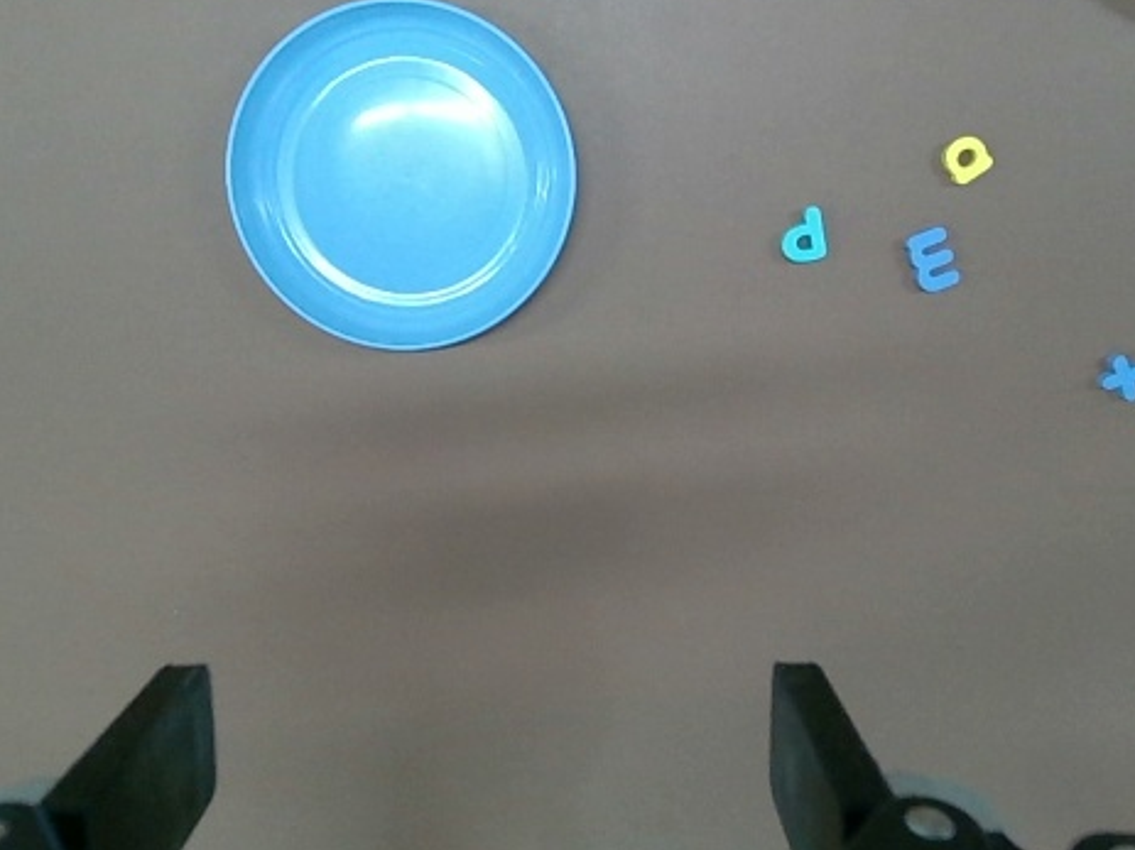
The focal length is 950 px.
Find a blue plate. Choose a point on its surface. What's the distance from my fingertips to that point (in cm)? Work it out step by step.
Where the fingertips would meet: pixel (494, 685), depth: about 16.4 cm
Blue plate: pixel (400, 172), depth: about 55.6 cm
Forward = object depth - fingertip depth = 55.6 - 16.4 = 39.2 cm
Right of the fingertips: about -7.9 cm
Down from the fingertips: about -15.2 cm
Straight-line distance = sqrt(forward^2 + right^2 + down^2) = sqrt(39.2^2 + (-7.9)^2 + (-15.2)^2) = 42.8 cm
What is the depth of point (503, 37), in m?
0.520
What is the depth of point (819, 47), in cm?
55.1
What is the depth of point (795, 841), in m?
0.135
